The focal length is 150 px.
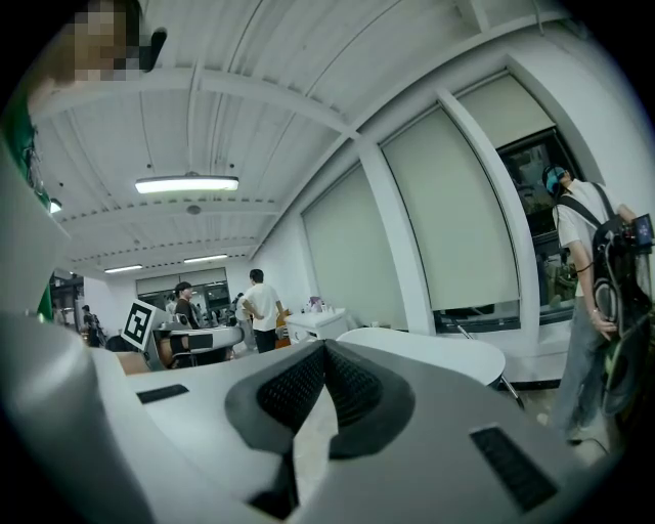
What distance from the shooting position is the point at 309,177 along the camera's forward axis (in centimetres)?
199.9

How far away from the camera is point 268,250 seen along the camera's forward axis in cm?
394.0

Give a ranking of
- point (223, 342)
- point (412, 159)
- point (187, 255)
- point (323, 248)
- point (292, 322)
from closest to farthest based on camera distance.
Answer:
point (223, 342)
point (412, 159)
point (292, 322)
point (323, 248)
point (187, 255)

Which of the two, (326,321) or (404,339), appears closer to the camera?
(404,339)

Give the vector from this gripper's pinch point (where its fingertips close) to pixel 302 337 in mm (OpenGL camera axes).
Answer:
(-338, -928, -1878)

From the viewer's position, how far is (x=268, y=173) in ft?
6.356

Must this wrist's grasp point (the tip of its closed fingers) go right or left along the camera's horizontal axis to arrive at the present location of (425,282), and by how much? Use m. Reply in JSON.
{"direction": "right", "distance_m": 0.909}

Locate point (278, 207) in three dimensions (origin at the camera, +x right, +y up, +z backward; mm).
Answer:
(-929, 1106, -2767)

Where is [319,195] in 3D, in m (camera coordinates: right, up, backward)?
(-0.125, 1.098, -2.321)

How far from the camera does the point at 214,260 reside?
4.069 m

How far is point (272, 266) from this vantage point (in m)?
3.822

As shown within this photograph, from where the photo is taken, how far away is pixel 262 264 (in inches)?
173.41

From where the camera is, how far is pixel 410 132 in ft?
3.818

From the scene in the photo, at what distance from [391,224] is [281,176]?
5.724ft

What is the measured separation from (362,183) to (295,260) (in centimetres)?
177.4

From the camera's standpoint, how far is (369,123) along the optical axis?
1.286 metres

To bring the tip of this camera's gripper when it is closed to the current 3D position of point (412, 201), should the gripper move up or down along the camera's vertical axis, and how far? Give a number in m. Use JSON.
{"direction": "up", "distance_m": 0.680}

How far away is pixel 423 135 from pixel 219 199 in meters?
2.848

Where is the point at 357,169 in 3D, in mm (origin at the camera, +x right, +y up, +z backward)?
(378, 1213, -1753)

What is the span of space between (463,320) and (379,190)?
5.065ft

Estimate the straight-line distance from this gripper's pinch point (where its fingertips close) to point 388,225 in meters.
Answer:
1.480

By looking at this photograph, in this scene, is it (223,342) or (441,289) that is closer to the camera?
(223,342)

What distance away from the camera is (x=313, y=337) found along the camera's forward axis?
181.7 cm

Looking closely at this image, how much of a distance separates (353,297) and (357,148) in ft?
6.064

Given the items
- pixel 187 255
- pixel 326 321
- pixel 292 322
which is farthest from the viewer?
pixel 187 255

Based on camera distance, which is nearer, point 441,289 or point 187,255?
point 441,289

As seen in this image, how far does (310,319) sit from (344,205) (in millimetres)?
1590
